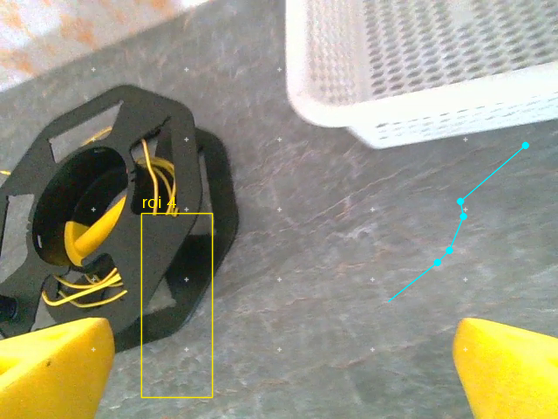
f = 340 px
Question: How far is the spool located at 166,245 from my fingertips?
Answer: 0.196 metres

